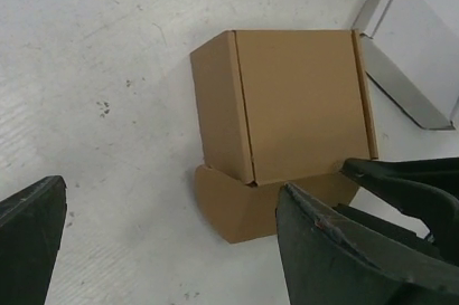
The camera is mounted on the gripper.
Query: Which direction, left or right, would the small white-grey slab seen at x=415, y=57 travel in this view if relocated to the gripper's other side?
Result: Left.
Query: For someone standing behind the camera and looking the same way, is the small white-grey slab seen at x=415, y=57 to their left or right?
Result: Right.
